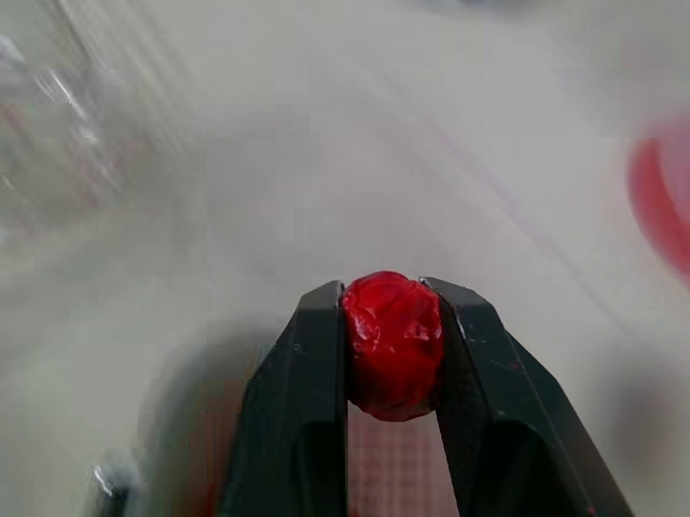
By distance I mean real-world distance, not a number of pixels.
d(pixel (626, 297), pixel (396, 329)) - 26.6 centimetres
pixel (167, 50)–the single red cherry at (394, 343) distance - 30.5 centimetres
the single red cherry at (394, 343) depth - 7.3 centimetres
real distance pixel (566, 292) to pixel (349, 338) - 23.9 centimetres
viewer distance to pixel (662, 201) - 27.8 centimetres
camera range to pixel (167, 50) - 29.6 centimetres
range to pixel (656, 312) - 27.3 centimetres
